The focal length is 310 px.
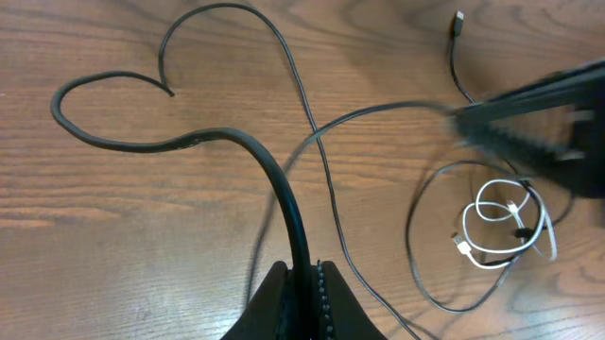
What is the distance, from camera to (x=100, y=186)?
12.81 inches

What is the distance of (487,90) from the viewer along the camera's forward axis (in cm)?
50.0

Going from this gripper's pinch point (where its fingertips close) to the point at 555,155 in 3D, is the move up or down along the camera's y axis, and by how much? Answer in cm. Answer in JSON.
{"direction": "up", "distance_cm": 4.2}

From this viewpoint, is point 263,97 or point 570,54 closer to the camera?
point 263,97

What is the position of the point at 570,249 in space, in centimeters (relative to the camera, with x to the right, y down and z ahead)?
(45.6, 13.7, 52.2)

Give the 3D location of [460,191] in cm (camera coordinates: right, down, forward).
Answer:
(23.7, 3.2, 46.5)

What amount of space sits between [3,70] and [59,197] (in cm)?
14.0

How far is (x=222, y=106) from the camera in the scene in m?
0.371

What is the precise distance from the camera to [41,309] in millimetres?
300

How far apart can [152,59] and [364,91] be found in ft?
0.892

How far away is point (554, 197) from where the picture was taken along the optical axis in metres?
0.522

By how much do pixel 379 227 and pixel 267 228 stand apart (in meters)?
0.154

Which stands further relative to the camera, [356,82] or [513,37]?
[513,37]

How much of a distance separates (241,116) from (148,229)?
0.547 feet

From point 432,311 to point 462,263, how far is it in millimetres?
84

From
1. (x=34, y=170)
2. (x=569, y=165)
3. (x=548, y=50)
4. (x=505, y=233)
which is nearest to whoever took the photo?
(x=569, y=165)

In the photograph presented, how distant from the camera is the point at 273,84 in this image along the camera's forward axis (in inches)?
15.48

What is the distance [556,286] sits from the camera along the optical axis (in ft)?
1.656

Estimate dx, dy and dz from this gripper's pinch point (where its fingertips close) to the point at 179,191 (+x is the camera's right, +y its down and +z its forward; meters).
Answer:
(-0.142, -0.010, 0.253)

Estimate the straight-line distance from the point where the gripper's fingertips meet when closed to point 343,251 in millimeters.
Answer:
318

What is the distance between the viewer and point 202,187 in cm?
35.6

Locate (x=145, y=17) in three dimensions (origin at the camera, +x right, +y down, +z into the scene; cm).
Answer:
(-18.6, -17.8, 35.4)

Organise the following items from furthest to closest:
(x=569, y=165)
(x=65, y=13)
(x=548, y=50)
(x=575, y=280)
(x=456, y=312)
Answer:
(x=548, y=50), (x=575, y=280), (x=456, y=312), (x=65, y=13), (x=569, y=165)

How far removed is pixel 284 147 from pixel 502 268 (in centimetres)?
39.1

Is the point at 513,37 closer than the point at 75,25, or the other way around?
the point at 75,25

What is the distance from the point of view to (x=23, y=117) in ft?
1.019

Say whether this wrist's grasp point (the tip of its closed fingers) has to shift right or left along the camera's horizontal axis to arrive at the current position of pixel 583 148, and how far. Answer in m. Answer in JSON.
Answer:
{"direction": "right", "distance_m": 0.146}
